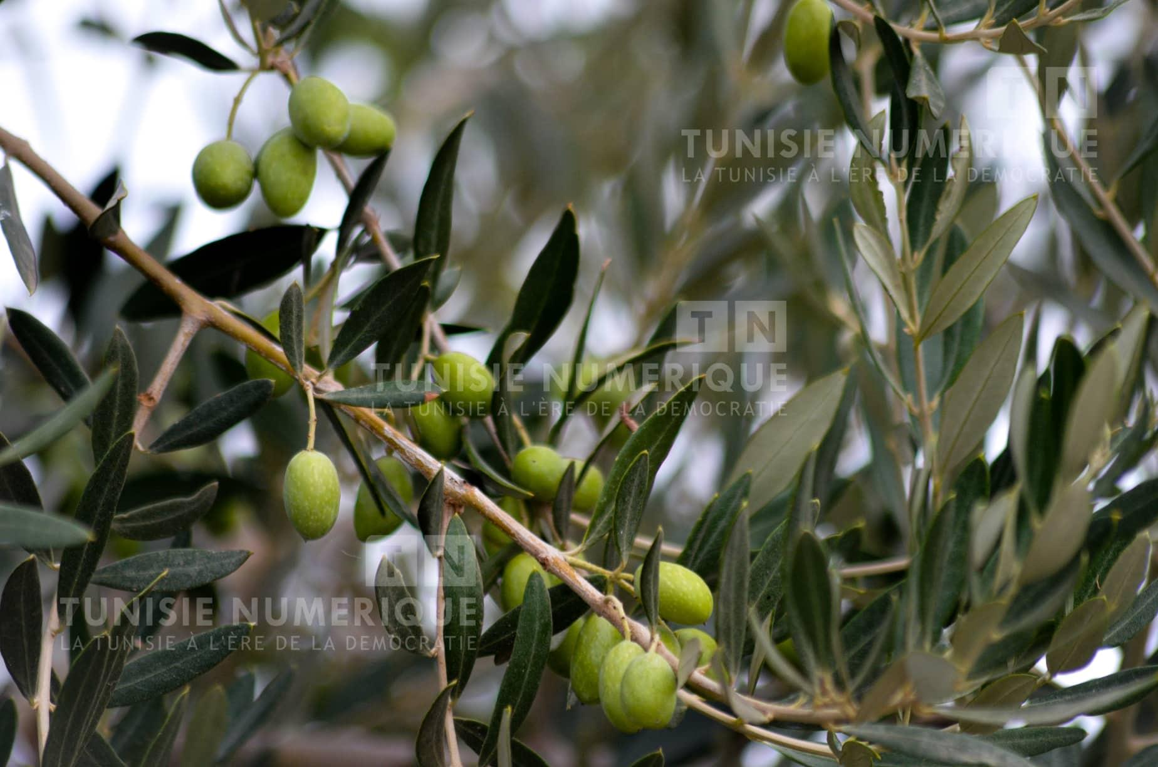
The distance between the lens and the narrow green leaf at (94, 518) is 33.0 cm.
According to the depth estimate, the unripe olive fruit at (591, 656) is 33.6 cm from the camera.
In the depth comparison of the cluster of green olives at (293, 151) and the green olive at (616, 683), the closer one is the green olive.
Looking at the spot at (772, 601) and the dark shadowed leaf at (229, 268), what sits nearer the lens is the spot at (772, 601).
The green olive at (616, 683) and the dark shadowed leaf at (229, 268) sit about 16.7 cm from each other.
